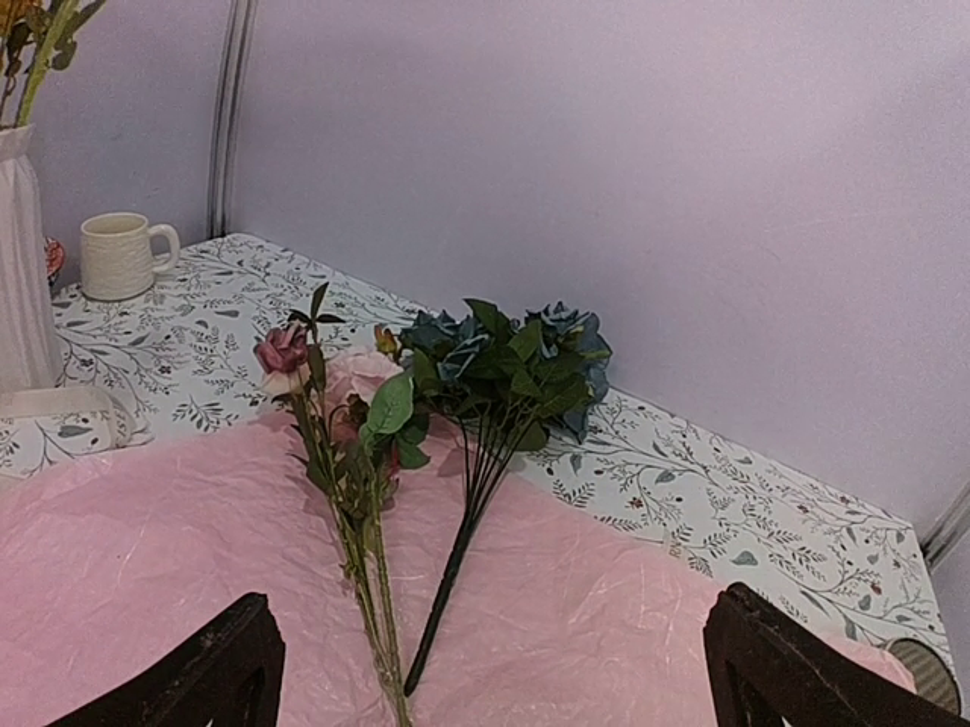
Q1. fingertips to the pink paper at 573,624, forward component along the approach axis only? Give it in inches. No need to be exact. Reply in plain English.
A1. For the fingertips to be even with the pink paper at 573,624, the arm must advance 6 in.

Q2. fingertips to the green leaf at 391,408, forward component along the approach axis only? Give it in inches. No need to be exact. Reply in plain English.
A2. For the fingertips to be even with the green leaf at 391,408, the arm must advance 11 in.

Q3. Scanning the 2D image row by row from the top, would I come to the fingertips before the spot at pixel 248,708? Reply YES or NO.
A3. YES.

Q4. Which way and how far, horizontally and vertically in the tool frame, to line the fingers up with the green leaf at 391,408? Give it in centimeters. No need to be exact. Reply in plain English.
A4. In the gripper frame, pointing the fingers straight at the green leaf at 391,408 calls for a shift of 7 cm to the left and 11 cm down.

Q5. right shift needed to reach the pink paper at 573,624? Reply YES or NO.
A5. YES

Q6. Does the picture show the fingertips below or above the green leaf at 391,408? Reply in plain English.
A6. The fingertips appear below the green leaf at 391,408 in the picture.

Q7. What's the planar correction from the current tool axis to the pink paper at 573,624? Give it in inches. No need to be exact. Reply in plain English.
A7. The in-plane displacement from the gripper axis to the pink paper at 573,624 amounts to 2 in to the right and 8 in down.

